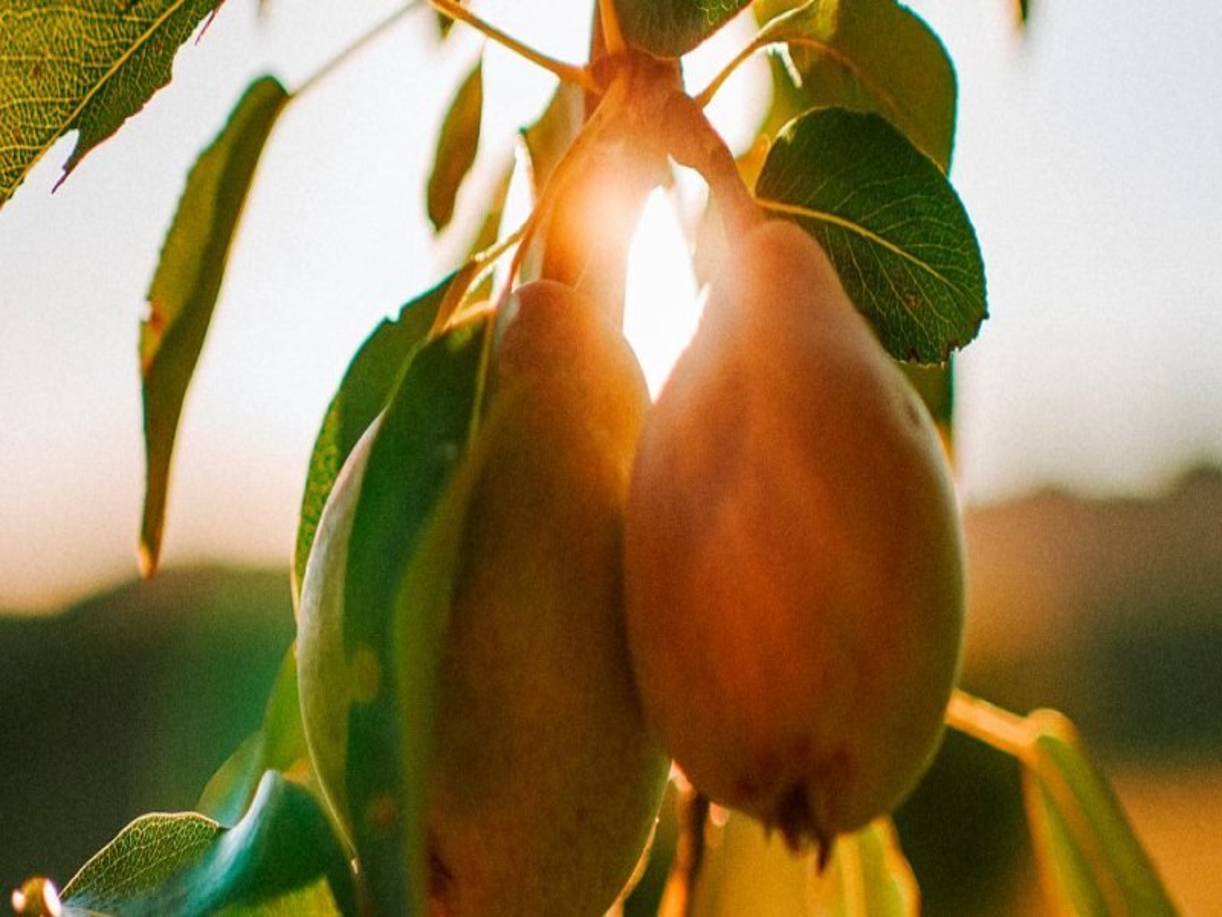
**depth of the yellow-green leaf at pixel (x=191, y=288) relative to the ripe pear at pixel (x=795, y=552), how much more
Tell me briefly.**
Just about 9.2 cm.

**How far into the scene is point (x=830, y=451), counting from the camera? Tell me briefly.**
24.3 cm from the camera.

**What distance is point (x=197, y=303) from the camera at? Tell me briefly.**
Point (x=197, y=303) sits about 32.9 cm away.

